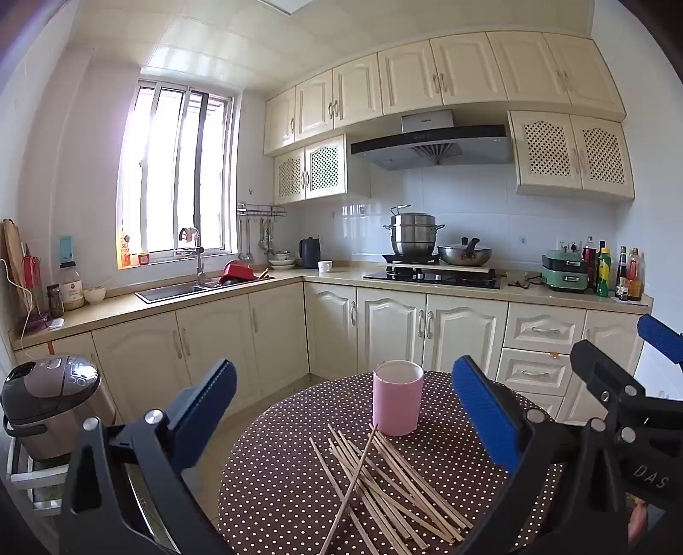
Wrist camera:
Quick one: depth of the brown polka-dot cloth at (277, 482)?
284 millimetres
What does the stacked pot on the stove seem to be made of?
Shiny metal, likely stainless steel
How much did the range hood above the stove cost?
Can't tell from the photo
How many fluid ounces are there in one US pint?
There are 16 US fluid ounces in one US pint.
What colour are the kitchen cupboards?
Cream
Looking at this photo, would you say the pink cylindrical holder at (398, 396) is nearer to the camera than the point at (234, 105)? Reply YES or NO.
YES
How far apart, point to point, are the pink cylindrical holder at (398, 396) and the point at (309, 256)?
1737 millimetres
